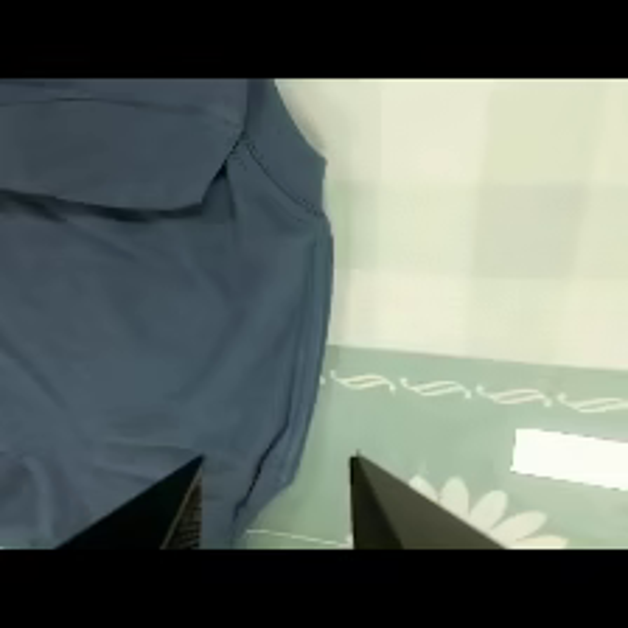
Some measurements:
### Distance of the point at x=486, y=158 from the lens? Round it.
26 cm.

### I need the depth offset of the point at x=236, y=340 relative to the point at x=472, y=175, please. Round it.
Roughly 7 cm farther from the camera.

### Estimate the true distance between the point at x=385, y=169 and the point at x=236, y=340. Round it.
The distance is about 12 cm.

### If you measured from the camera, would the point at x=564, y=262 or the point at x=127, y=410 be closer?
The point at x=564, y=262 is nearer.

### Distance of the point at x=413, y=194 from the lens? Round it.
The point at x=413, y=194 sits about 28 cm away.

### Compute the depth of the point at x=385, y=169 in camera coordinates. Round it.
Depth: 27 cm.

